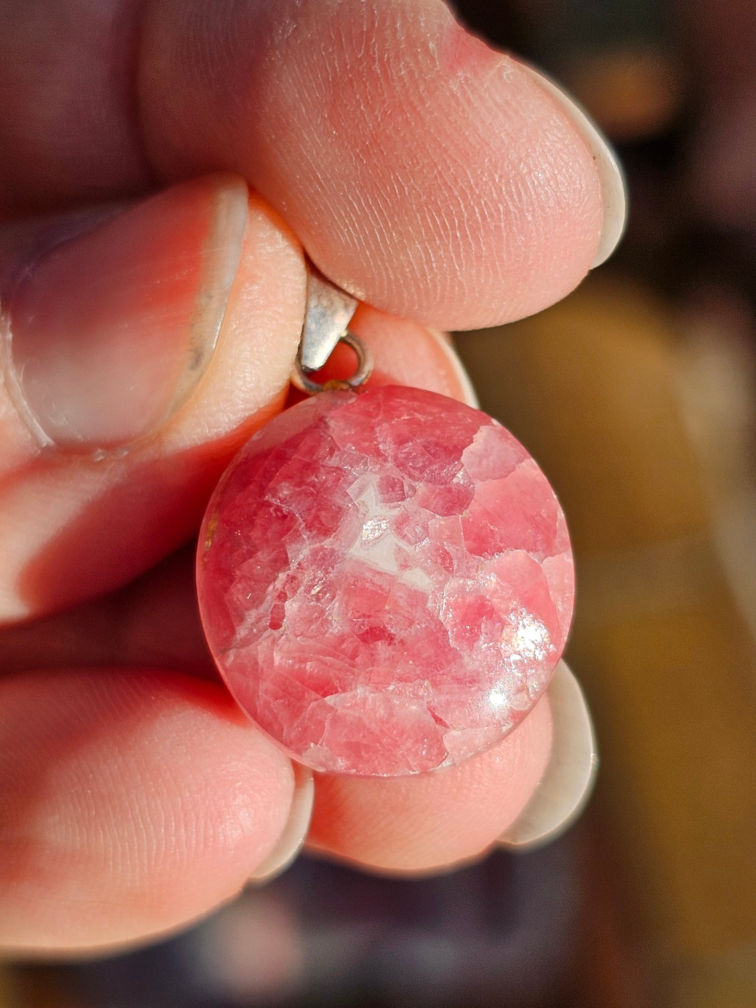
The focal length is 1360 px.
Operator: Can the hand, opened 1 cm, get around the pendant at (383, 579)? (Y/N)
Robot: N
